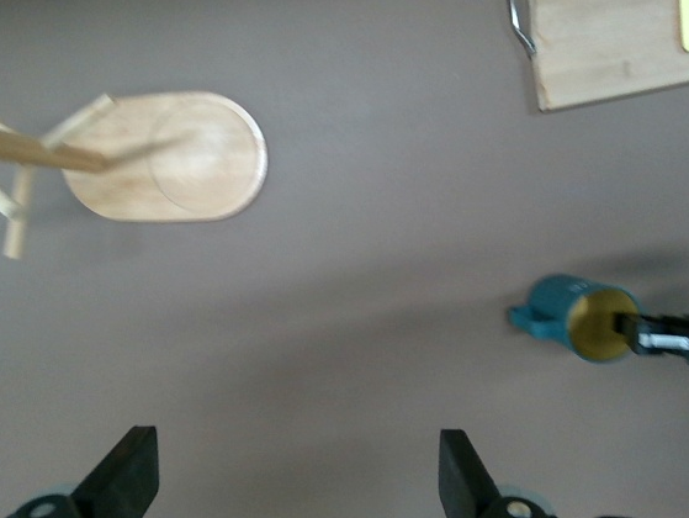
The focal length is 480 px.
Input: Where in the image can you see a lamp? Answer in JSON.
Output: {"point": null}
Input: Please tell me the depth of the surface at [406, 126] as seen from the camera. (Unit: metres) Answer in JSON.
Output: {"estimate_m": 0.536}
